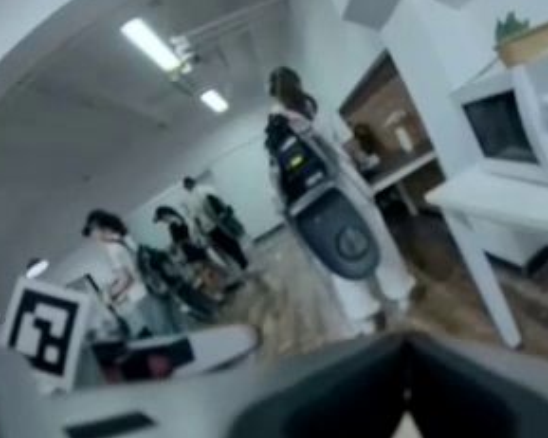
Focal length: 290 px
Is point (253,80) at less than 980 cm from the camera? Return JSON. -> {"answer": true}
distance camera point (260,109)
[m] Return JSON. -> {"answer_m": 5.360}
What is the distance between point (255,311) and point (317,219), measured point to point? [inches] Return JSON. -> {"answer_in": 76.9}
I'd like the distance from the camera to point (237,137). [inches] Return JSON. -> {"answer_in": 215.6}
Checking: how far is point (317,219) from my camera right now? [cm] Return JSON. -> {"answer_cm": 130.3}
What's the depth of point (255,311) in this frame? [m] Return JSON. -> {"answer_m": 2.982}
